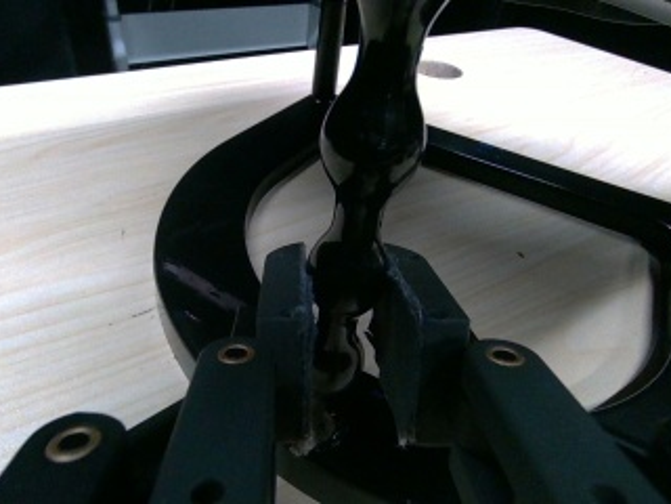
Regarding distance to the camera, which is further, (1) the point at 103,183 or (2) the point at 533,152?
(2) the point at 533,152

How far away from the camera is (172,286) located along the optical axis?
16.1 cm

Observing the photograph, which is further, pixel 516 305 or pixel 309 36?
pixel 309 36

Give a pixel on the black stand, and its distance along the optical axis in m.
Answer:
(372, 135), 0.072 m

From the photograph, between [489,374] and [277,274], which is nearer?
[489,374]

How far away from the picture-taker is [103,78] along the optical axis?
341mm

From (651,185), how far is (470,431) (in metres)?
0.306

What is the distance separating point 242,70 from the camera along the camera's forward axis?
1.260 ft

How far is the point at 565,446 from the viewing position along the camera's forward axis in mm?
54

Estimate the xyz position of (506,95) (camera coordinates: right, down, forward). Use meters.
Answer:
(0.146, -0.135, 0.403)

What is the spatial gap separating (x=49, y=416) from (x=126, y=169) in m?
0.152

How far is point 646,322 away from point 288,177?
0.186 m

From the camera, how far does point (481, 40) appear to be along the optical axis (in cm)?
53.0

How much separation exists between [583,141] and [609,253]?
13.7cm

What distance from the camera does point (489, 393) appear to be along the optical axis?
64mm

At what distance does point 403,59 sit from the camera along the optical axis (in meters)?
0.069

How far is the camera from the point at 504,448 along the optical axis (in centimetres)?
5.8

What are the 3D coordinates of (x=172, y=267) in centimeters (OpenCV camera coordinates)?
(-6.2, 0.6, 16.9)
